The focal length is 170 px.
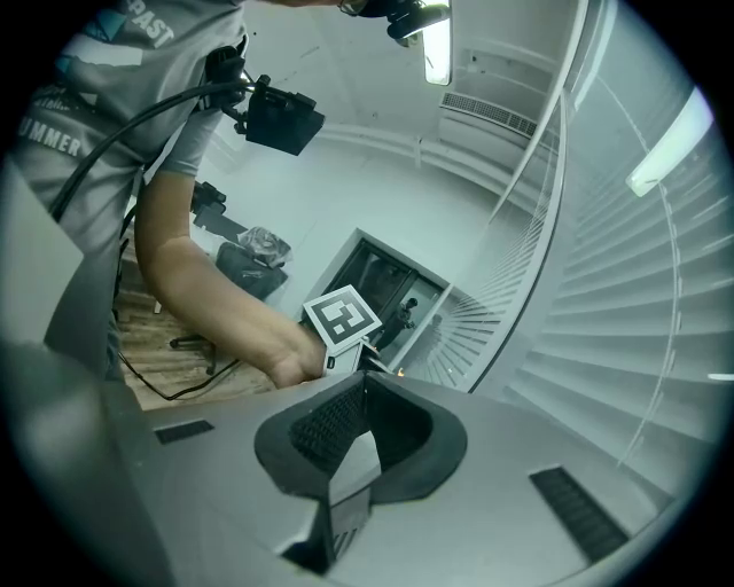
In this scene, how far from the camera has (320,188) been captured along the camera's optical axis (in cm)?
230.5

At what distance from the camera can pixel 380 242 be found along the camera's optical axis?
6.476 ft

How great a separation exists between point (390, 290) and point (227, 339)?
195.9 centimetres

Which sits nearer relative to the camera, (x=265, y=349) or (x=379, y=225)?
(x=265, y=349)

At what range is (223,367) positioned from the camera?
3.588ft

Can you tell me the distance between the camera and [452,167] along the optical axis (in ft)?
4.835

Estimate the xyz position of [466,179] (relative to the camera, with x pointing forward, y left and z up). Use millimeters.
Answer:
(1694, -1166, 1269)

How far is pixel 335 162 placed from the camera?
230.9 centimetres

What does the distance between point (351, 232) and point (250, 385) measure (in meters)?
1.895

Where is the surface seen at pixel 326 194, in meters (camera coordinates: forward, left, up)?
(2.259, 0.581, 1.314)

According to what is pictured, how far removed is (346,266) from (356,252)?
21.7 cm

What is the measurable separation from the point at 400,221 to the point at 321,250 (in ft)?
3.391

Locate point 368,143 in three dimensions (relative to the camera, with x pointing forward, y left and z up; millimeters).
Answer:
(1900, -19, 1879)

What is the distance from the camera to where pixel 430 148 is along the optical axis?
1.470m

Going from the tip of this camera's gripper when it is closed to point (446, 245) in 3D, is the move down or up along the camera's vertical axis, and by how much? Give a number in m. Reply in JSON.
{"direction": "up", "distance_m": 0.481}

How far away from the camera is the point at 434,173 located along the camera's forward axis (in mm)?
1834

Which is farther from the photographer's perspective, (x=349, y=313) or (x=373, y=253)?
(x=373, y=253)

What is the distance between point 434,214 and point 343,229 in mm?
1090

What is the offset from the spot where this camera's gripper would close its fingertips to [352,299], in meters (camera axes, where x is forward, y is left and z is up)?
(0.086, 0.009, 0.039)

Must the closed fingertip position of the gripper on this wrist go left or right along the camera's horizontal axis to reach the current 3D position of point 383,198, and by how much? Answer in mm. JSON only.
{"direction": "right", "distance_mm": 208}

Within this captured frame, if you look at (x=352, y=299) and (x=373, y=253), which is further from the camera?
(x=373, y=253)

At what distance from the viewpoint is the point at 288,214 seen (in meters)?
2.401

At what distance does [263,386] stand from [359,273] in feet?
5.296

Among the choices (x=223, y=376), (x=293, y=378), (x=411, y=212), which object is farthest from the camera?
(x=411, y=212)

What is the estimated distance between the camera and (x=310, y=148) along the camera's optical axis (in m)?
2.520

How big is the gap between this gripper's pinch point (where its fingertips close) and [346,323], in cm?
6.9

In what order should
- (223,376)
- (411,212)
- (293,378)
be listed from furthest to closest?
(411,212)
(223,376)
(293,378)
